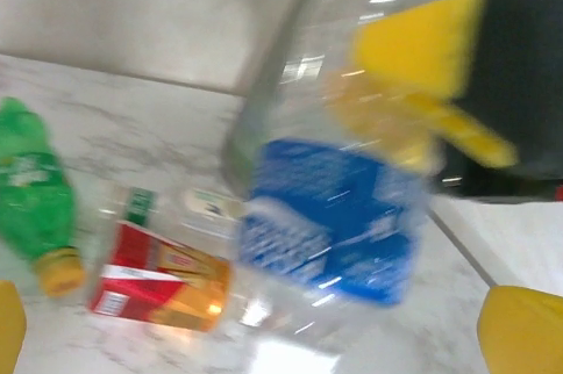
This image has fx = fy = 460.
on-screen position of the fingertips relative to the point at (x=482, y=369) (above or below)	above
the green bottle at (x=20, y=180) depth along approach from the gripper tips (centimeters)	19
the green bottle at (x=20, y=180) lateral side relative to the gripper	left
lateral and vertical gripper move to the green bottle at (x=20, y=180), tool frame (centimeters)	left: 16 and down: 9
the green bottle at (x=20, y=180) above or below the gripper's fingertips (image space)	above
